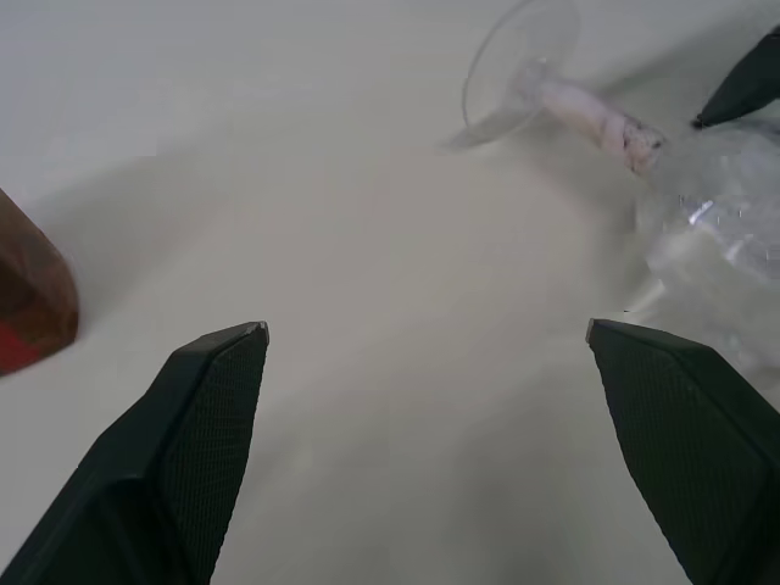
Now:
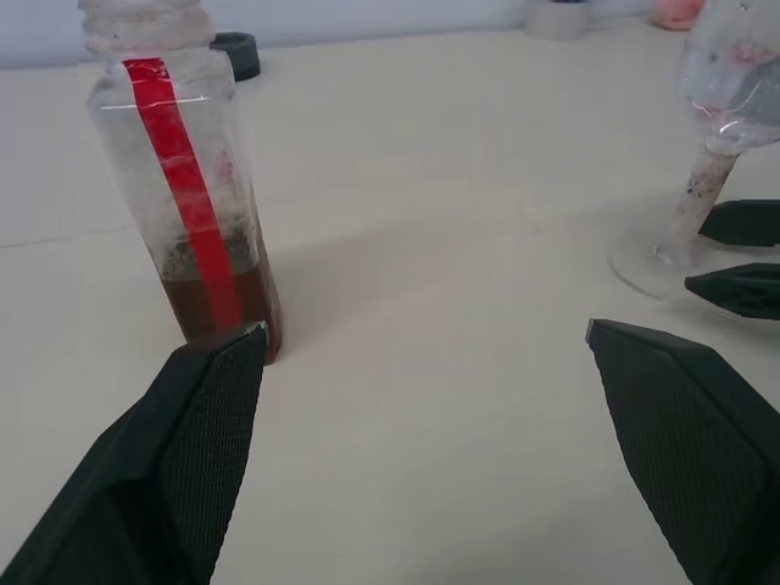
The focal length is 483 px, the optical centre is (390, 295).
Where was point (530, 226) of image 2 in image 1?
[377, 93]
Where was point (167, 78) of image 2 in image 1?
out of view
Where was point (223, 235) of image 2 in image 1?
out of view
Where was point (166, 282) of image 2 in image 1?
out of view
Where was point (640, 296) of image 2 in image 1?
[511, 153]
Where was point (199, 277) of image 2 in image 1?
out of view
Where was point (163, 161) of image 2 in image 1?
out of view
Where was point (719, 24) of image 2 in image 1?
out of view
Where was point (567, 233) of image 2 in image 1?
[420, 94]
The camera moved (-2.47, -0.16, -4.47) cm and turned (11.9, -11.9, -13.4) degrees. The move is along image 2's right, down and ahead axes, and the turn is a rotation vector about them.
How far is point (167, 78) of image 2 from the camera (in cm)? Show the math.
Match in image 1: out of view, so can't triangulate
Depth by eye ≈ 15.0 cm
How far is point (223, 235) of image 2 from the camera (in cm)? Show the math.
Match in image 1: out of view, so can't triangulate
Depth by eye ≈ 18.4 cm
